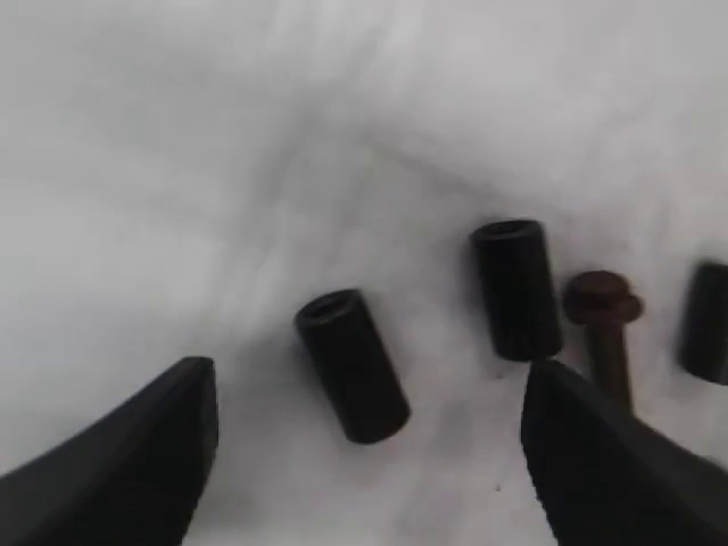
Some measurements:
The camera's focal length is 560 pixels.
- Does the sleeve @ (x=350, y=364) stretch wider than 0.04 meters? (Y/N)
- N
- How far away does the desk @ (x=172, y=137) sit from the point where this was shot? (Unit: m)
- 0.127 meters
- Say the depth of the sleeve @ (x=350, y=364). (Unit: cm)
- 12.9 centimeters
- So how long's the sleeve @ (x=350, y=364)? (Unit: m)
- 0.037 meters
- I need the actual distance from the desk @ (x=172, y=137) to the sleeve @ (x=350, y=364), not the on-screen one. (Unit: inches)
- 2.6 inches
